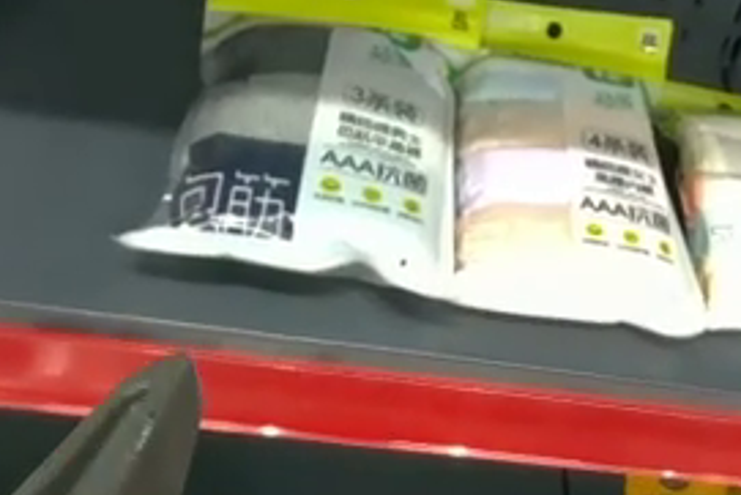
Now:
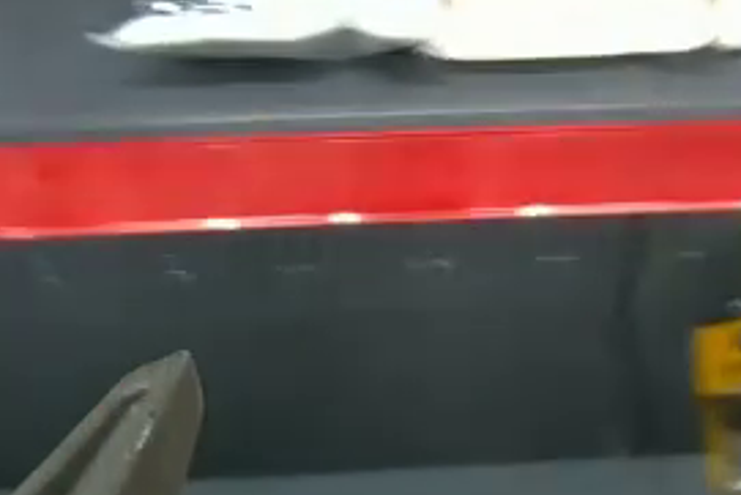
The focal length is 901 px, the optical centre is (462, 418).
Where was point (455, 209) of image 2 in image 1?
[436, 447]
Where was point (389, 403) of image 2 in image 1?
[325, 487]
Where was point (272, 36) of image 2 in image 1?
[287, 265]
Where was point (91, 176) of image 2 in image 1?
[88, 365]
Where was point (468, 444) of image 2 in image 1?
out of view
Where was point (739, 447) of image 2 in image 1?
out of view
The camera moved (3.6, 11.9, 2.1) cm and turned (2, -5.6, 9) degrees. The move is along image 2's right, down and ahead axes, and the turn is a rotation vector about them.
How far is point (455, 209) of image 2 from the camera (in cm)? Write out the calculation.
In image 1: (436, 447)
Lens distortion: small
Without the rotation = (436, 447) rotated by (-2, 5.6, -9) degrees = (531, 475)
Parallax in y = 475 - 209 = 266 px
Pixels from centre = 475 - 418 = 57 px
Depth = (focal length · move down - pixels from centre · move ahead) / parallax = (901 · 11.9 - 57 · 2.1) / 266 = (10721.9 - 119.7) / 266 = 10602.2 / 266 = 39.9 cm
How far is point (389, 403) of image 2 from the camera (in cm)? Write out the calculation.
In image 1: (325, 487)
Lens distortion: small
Without the rotation = (325, 487) rotated by (-2, 5.6, -9) degrees = (428, 531)
Parallax in y = 531 - 403 = 128 px
Pixels from centre = 531 - 418 = 113 px
Depth = (focal length · move down - pixels from centre · move ahead) / parallax = (901 · 11.9 - 113 · 2.1) / 128 = (10721.9 - 237.3) / 128 = 10484.6 / 128 = 81.9 cm
